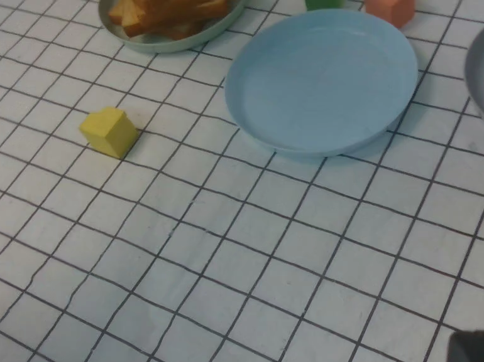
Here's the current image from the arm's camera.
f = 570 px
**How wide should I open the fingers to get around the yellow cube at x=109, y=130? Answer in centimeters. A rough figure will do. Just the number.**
5

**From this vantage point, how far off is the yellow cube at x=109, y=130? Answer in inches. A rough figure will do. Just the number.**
22

